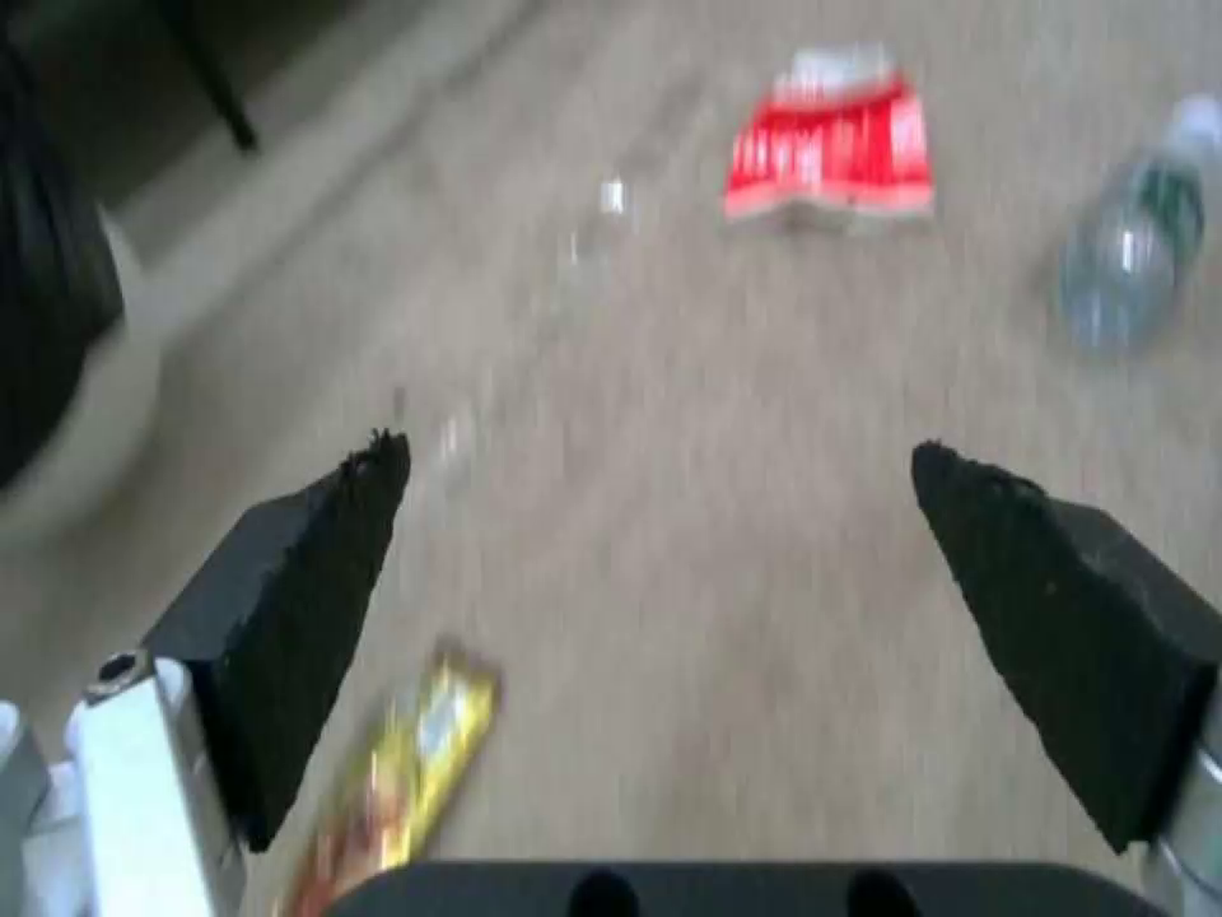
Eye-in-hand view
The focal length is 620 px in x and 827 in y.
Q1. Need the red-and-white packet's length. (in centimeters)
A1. 14.4

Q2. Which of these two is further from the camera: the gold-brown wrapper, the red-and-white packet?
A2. red-and-white packet

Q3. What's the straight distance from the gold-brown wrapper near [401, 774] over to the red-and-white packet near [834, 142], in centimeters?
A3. 46.1

